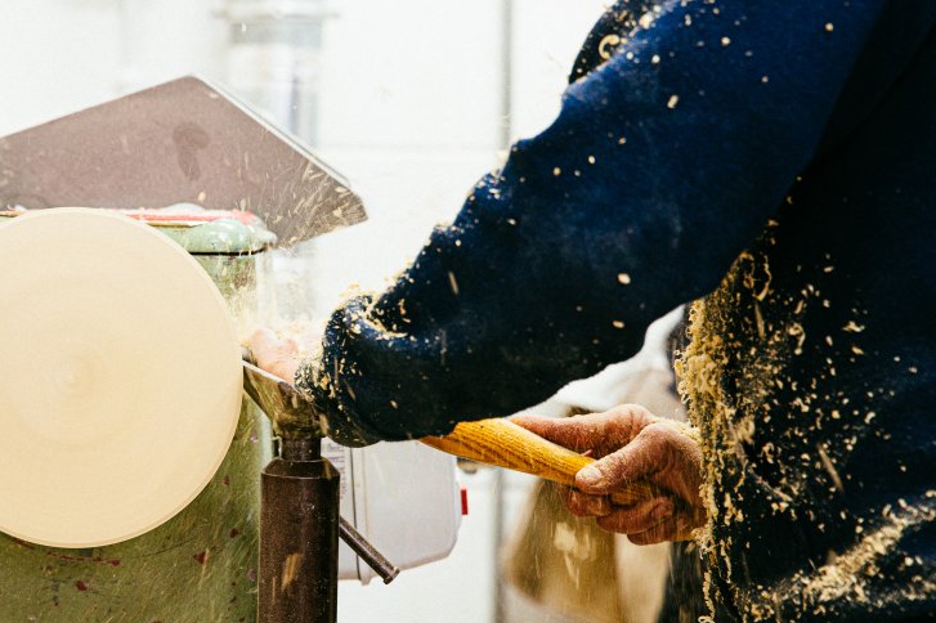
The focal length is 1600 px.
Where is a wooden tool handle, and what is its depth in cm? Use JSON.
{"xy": [524, 455], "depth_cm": 113.1}
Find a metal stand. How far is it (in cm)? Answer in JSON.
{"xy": [298, 592], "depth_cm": 105.8}
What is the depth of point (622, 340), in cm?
93.4
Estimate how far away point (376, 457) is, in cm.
132.9
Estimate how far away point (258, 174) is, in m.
1.35
